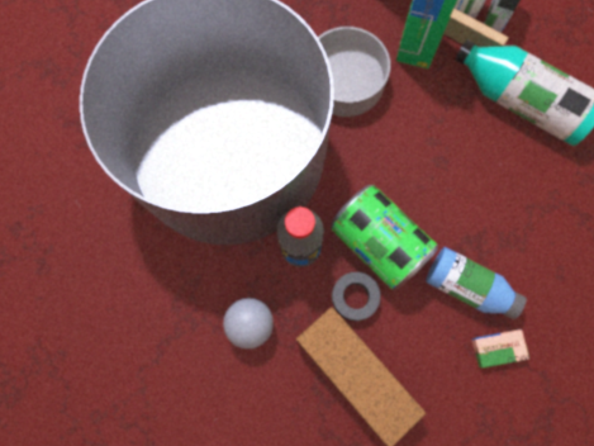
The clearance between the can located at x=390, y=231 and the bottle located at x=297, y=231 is 0.6 in.
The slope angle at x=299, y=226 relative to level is 0 degrees.
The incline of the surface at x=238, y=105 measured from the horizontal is 0 degrees.
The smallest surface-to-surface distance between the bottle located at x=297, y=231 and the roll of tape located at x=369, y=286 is 1.5 in.
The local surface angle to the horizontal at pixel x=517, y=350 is 0 degrees.
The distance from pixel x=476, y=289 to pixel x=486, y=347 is 2.9 in.
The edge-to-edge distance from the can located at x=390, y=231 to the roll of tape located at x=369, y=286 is 0.3 in.
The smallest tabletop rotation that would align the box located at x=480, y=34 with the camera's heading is 54 degrees.
